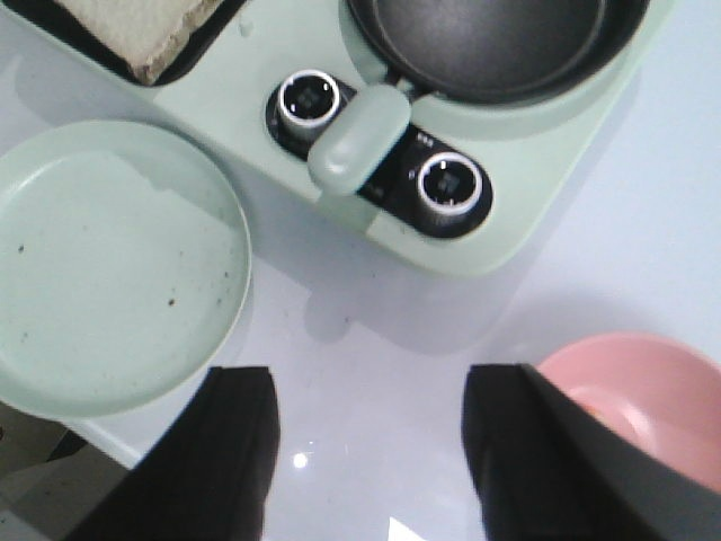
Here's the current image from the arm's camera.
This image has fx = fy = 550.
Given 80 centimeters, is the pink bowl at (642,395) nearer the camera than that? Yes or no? Yes.
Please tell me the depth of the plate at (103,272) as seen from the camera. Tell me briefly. Estimated at 34.6 centimeters.
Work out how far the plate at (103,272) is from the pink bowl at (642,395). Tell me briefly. About 32.6 centimeters.
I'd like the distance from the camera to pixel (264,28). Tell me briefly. Estimated at 31.5 centimeters.
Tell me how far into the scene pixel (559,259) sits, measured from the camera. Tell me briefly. That's 35.0 centimeters.
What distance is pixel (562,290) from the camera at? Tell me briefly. Depth: 34.6 centimeters.
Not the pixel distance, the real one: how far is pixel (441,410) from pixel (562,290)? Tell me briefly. That's roughly 10.6 centimeters.
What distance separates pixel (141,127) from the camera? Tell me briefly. About 34.7 centimeters from the camera.
